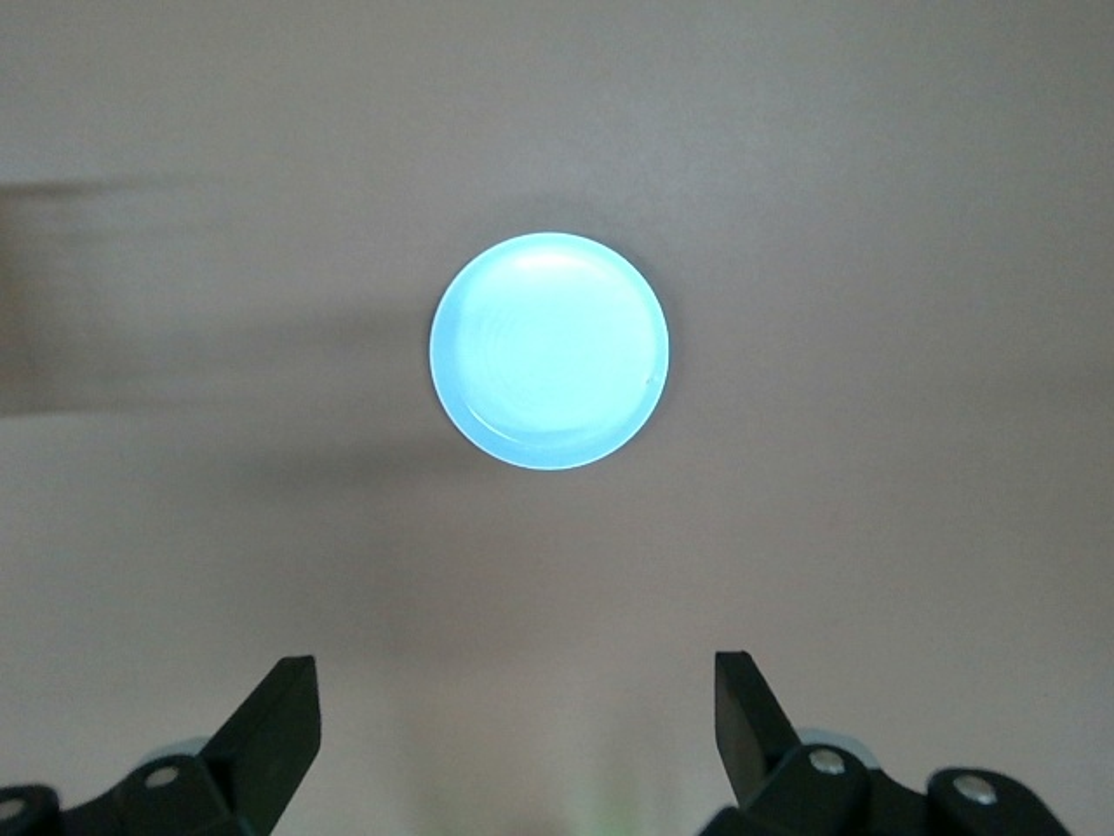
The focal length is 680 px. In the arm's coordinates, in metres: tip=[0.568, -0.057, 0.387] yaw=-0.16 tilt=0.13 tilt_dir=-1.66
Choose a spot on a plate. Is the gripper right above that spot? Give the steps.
Plate: at (549, 349)
Spot straight below the gripper: (538, 380)
Gap right in the picture ≈ 0.009 m
Gap up in the picture ≈ 0.025 m
Picture right, in the arm's axes = (cos(yaw), sin(yaw)) = (cos(-0.16), sin(-0.16)) = (0.987, -0.159)
Picture up, in the arm's axes = (-sin(yaw), cos(yaw)) = (0.159, 0.987)
Move = gap right · picture right + gap up · picture up = 0.009 · (0.987, -0.159) + 0.025 · (0.159, 0.987) = (0.013, 0.023) m
Target = tip + move = (0.568, -0.057) + (0.013, 0.023) = (0.581, -0.034) m
Length of the move = √(0.013² + 0.023²) = 0.026 m
Lined up (within 0.02 m)? 0.026 ≥ 0.02, so no
